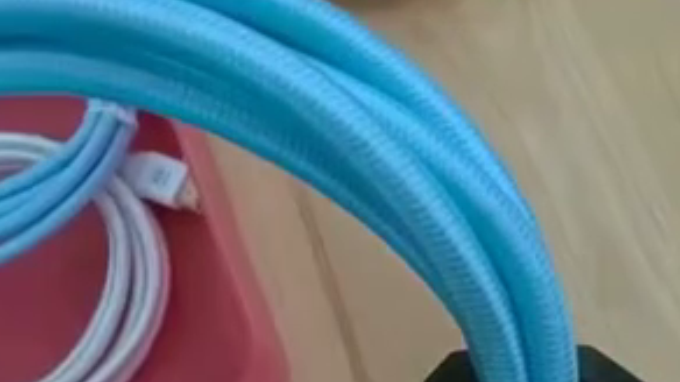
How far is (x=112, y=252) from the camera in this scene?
32.0 cm

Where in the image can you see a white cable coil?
[26, 324]

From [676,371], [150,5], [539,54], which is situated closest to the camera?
[150,5]

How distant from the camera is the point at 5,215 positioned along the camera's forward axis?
303 mm

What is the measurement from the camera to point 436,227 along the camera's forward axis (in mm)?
77

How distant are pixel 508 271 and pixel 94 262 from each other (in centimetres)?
27.9

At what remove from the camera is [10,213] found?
11.89 inches

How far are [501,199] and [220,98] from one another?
31 mm

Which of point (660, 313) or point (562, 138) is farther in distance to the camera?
point (562, 138)

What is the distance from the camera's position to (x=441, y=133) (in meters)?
0.08

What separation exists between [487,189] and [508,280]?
10 millimetres

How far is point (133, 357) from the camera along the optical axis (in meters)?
0.30

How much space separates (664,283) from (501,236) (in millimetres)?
228

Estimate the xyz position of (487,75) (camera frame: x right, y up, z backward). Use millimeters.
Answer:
(67, 51, -330)

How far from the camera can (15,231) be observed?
0.995 ft

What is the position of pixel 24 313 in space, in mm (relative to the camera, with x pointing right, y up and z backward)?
(-130, -52, -330)

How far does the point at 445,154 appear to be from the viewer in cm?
7.9

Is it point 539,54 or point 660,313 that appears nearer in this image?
point 660,313
